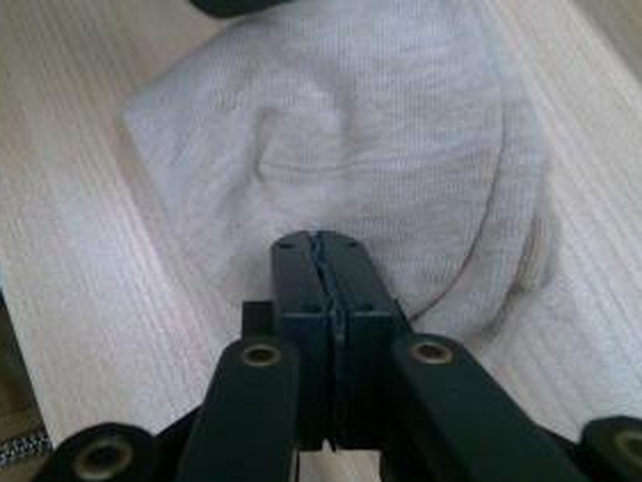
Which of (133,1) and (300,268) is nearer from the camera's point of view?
(300,268)

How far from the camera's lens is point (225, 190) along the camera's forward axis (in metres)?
0.100

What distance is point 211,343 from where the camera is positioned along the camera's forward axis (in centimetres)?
11.8

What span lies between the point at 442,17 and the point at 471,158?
3.1 cm

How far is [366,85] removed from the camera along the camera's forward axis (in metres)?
0.097

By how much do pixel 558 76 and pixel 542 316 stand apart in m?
0.062

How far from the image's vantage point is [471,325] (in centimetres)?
9.5

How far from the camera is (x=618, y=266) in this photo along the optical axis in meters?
0.121

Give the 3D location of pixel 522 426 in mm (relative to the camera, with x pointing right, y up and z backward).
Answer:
(20, -19, -53)

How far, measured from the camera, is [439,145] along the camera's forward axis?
0.304ft

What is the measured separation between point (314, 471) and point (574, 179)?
0.303 feet

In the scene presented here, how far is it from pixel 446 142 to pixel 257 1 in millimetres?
45

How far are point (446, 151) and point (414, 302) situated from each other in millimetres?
28

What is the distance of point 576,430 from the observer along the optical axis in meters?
0.113

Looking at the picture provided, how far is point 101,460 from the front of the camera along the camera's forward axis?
50 millimetres

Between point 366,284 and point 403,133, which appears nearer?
point 366,284

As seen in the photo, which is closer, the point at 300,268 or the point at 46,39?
the point at 300,268

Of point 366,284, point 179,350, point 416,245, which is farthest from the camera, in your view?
point 179,350

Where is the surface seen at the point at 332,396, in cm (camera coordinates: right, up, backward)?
(0.1, -2.1, -6.8)

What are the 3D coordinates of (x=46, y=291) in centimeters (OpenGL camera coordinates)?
(-7.1, -1.3, -12.2)

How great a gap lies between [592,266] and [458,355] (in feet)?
0.247

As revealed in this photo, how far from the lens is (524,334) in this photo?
0.387 ft

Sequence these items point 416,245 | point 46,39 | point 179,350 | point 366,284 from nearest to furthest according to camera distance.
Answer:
point 366,284 → point 416,245 → point 179,350 → point 46,39
